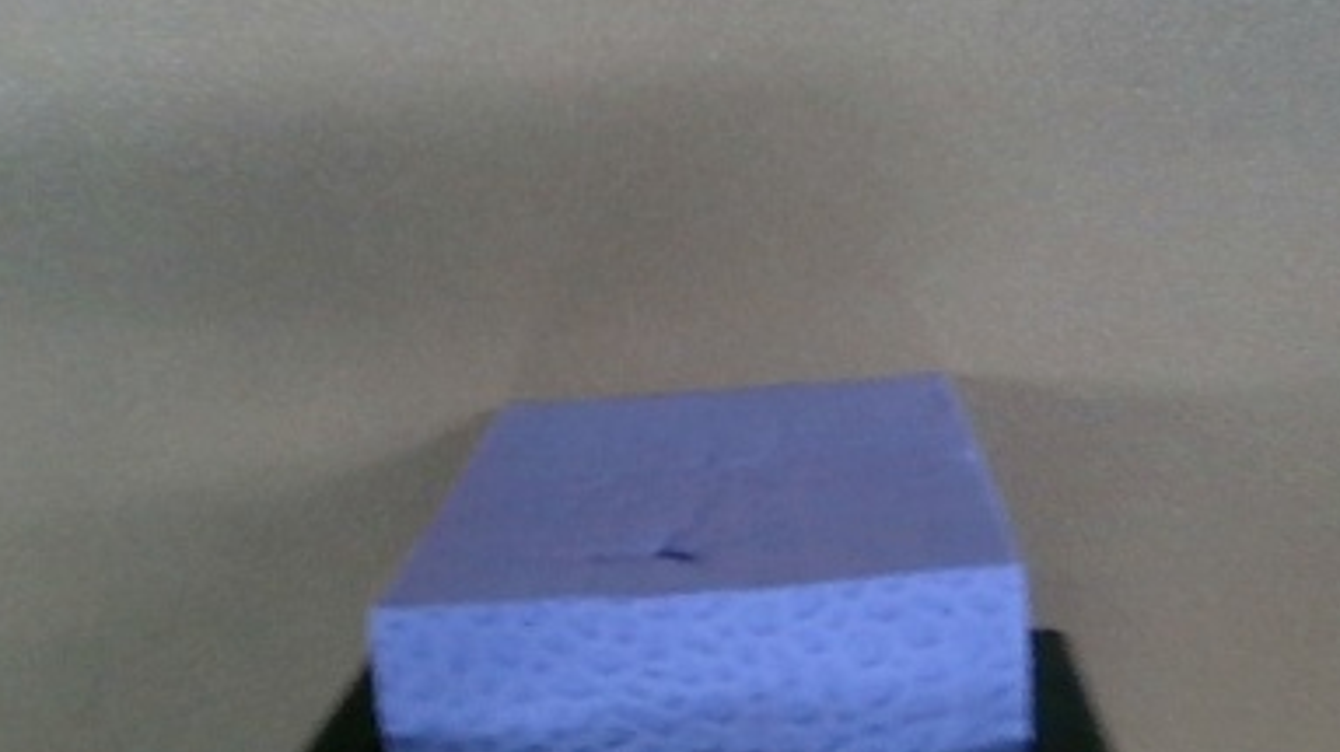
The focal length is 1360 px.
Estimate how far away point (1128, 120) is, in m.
0.175
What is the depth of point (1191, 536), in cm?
18.5
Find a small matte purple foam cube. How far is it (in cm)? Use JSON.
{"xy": [701, 645], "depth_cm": 12.5}
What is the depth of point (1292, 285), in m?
0.179
